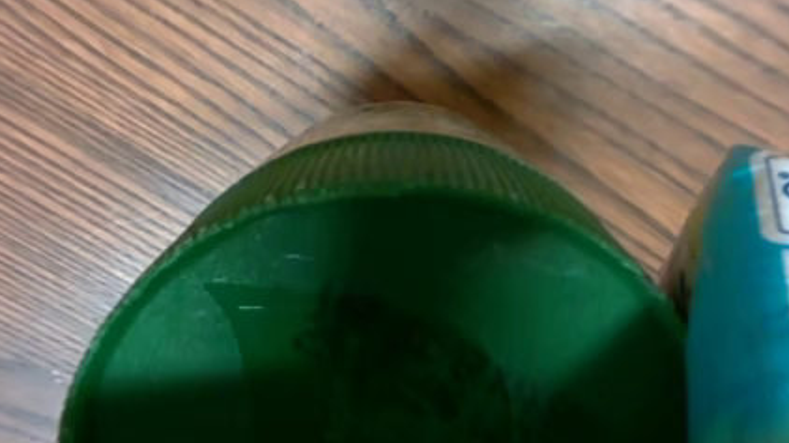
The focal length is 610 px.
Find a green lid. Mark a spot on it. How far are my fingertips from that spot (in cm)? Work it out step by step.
Where the fingertips would meet: pixel (429, 412), depth ≈ 9.5 cm
Green lid: pixel (386, 357), depth ≈ 6.9 cm
Ahead = object depth - fingertip depth = 6.9 - 9.5 = -2.6 cm
Right of the fingertips ≈ -0.5 cm
Down from the fingertips ≈ -1.5 cm
Total distance = sqrt(ahead^2 + right^2 + down^2) = sqrt((-2.6)^2 + (-0.5)^2 + (-1.5)^2) = 3.0 cm
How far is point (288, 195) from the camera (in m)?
0.07
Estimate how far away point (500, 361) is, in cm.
7.1
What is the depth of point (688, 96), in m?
0.16
